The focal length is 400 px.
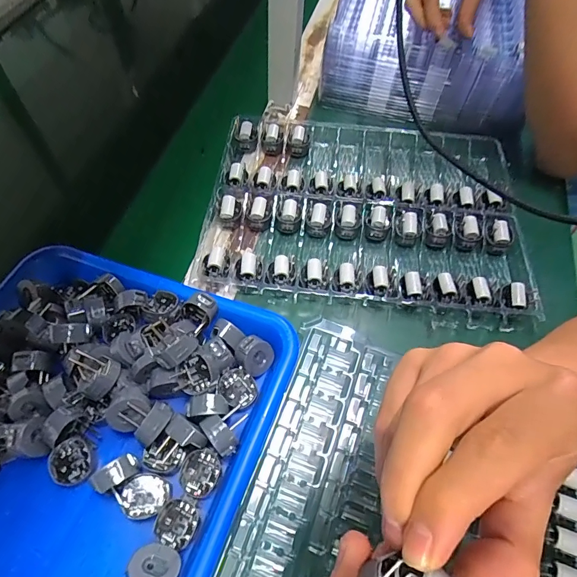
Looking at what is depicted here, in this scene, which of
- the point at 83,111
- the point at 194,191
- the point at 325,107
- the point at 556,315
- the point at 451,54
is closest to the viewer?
the point at 556,315

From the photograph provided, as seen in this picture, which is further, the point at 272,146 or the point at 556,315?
the point at 272,146

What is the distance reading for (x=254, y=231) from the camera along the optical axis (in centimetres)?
38.1

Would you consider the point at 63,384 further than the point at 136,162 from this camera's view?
No

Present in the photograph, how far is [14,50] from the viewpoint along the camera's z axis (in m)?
0.905

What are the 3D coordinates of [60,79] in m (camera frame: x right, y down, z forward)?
(-0.554, -0.508, 0.979)

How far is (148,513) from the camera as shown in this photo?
0.804 ft

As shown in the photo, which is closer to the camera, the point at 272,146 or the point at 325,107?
the point at 272,146

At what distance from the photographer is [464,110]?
439 mm

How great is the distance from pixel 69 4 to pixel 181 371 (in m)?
0.834

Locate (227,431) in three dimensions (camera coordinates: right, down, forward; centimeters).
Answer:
(-3.9, 9.1, 25.6)

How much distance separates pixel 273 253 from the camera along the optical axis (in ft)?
1.201

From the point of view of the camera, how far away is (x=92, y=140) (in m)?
1.111

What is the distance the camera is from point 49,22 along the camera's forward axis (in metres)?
0.838

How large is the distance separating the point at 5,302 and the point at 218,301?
17.5 centimetres

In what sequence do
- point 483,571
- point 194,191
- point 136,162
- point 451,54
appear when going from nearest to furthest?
point 483,571 < point 451,54 < point 194,191 < point 136,162

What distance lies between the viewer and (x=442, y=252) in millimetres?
375

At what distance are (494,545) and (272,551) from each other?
0.487 feet

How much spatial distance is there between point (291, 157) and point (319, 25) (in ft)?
0.990

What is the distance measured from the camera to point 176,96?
1082mm

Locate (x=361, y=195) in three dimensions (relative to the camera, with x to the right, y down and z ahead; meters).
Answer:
(0.070, -0.090, 0.387)

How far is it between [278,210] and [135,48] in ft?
2.708

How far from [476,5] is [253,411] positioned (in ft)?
1.569
